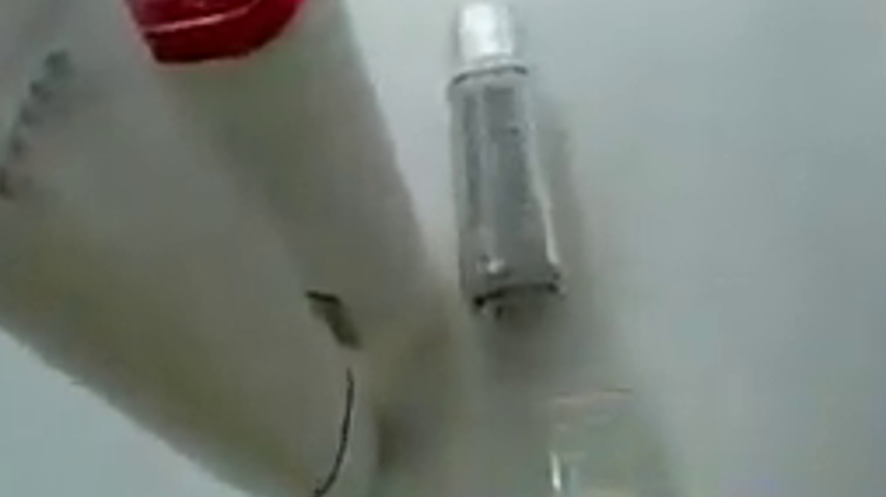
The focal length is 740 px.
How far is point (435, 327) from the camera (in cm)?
21.6
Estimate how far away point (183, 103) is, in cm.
11.4
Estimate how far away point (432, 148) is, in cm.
26.2
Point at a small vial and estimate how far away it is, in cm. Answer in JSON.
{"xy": [509, 246], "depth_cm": 20.4}
